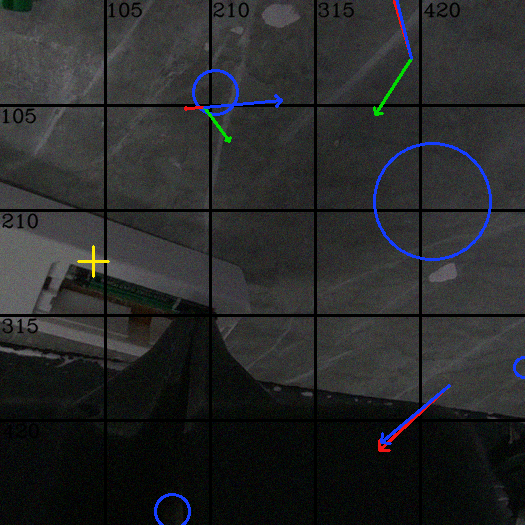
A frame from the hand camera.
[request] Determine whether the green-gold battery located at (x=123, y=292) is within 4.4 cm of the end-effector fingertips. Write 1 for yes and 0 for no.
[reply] 1
